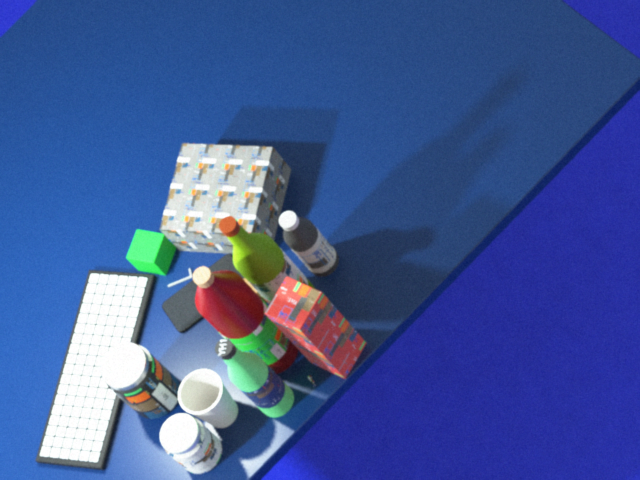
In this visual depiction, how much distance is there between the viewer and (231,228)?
3953 mm

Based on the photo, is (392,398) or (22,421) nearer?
(22,421)

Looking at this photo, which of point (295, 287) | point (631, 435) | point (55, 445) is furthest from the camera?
point (631, 435)

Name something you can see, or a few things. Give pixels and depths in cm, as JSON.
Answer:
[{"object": "box", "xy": [223, 192], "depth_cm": 424.9}]

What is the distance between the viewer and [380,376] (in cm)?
502.4

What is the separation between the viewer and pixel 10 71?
464.4cm

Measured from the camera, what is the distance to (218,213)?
4234 mm

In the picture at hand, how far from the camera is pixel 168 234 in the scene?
4.276 m

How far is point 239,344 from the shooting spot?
13.307ft

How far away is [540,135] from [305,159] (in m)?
0.423

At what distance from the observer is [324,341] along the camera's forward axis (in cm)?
401.2

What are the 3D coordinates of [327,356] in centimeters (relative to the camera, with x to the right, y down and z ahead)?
(1.2, 18.9, 403.7)

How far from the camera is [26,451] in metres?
4.275

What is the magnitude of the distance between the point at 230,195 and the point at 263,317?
0.293m

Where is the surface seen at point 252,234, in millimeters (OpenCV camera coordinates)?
(-109, -9, 4020)

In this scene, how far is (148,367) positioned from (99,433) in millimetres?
183

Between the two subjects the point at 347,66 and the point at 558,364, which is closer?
the point at 347,66

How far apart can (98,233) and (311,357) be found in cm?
53.3
